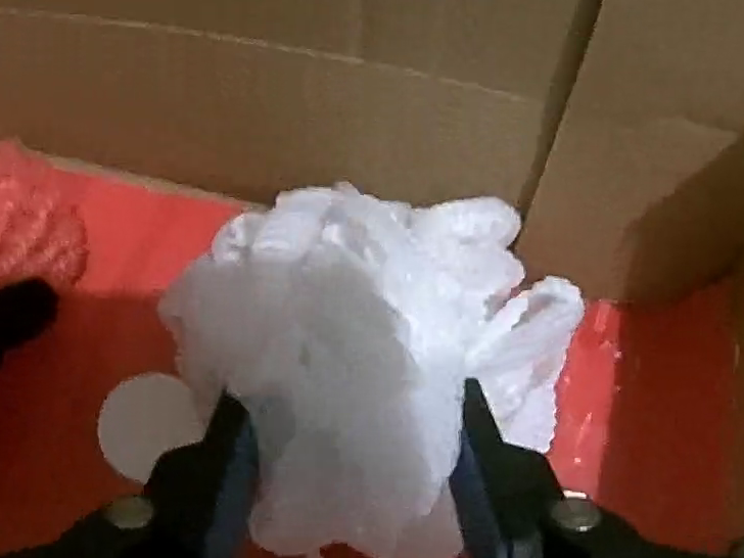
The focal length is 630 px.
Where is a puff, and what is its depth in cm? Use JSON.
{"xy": [349, 349], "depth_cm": 10.9}
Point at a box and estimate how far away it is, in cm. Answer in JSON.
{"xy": [246, 21], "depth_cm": 14.5}
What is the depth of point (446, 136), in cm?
15.7
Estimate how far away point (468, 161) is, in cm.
16.2
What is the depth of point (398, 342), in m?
0.11
